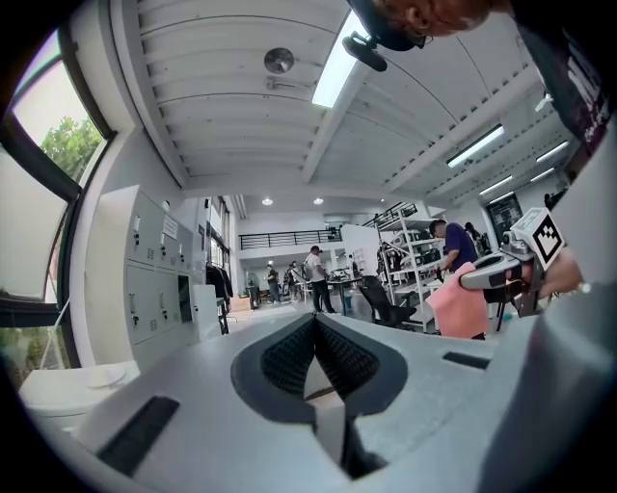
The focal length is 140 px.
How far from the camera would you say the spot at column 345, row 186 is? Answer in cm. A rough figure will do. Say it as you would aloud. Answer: two hundred fifty-six centimetres
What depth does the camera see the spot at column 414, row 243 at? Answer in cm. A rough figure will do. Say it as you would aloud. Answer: two hundred five centimetres
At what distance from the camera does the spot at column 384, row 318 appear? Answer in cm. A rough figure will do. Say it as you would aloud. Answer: one hundred seventy-two centimetres
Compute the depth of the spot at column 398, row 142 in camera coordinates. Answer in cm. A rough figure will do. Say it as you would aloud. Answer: one hundred seventy-three centimetres
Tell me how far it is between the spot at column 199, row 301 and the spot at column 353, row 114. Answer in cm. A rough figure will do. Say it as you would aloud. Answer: two hundred sixty-six centimetres
